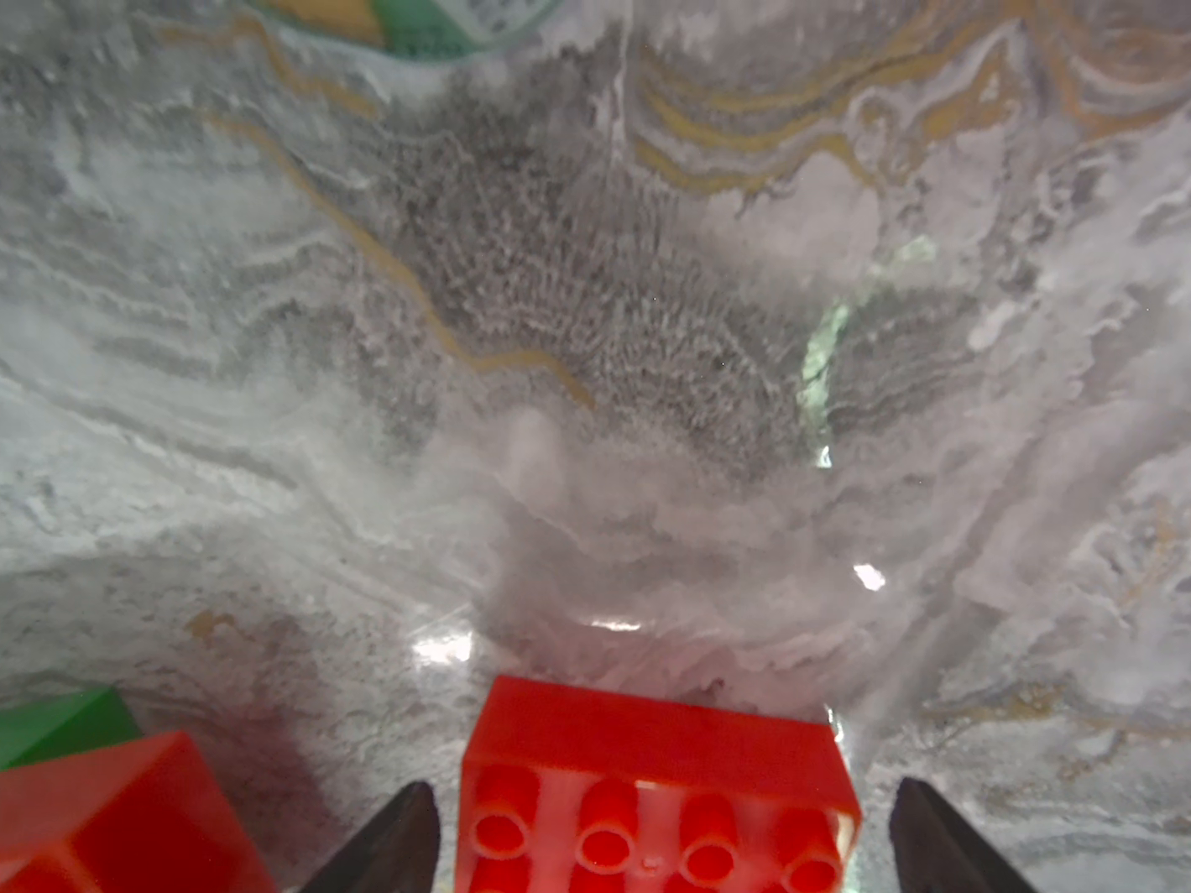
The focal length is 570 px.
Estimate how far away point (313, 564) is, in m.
0.097
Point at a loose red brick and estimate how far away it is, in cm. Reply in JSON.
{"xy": [657, 821], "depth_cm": 8.9}
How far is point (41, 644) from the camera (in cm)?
10.2
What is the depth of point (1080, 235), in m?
0.080
